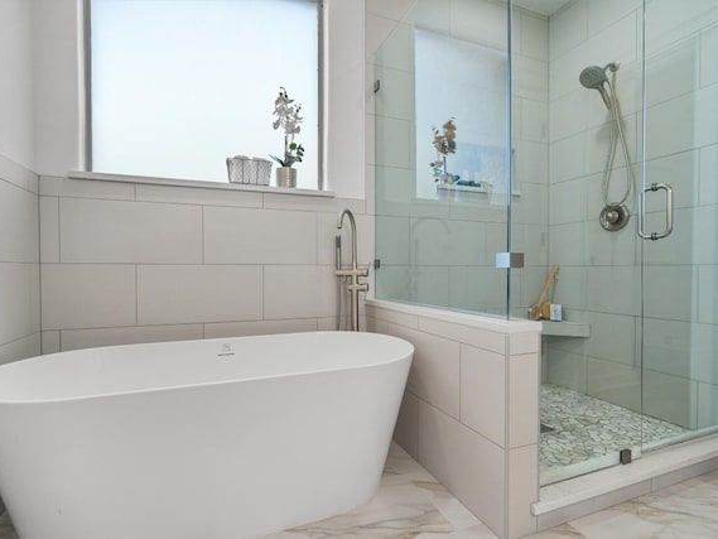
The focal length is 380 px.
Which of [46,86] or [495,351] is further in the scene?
[46,86]

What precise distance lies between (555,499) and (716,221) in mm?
1532

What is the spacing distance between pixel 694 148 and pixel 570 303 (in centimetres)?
96

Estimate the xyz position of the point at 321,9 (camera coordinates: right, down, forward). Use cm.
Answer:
(-22, -150, 221)

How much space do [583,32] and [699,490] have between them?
236cm

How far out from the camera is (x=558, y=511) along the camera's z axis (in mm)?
1241

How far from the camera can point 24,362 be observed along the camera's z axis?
127 centimetres

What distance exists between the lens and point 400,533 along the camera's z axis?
4.01 feet

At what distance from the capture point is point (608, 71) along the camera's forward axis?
2167mm

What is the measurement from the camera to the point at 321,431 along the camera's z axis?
47.1 inches

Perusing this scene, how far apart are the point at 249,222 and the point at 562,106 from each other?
1920mm

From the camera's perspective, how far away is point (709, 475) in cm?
157

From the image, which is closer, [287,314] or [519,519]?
[519,519]

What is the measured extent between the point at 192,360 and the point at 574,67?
262 cm

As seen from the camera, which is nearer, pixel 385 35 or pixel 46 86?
pixel 46 86

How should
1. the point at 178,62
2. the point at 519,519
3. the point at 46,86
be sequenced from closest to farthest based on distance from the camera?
the point at 519,519 → the point at 46,86 → the point at 178,62

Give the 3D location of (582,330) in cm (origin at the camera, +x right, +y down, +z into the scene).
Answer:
(129, 35, 223)

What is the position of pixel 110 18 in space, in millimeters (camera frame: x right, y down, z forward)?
(-1193, -1203, 1830)

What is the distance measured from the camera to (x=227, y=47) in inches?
80.5

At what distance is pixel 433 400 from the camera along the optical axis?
1543mm

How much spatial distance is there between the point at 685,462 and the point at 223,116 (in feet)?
8.51

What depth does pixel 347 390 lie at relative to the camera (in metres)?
1.21

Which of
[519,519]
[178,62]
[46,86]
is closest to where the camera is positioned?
[519,519]
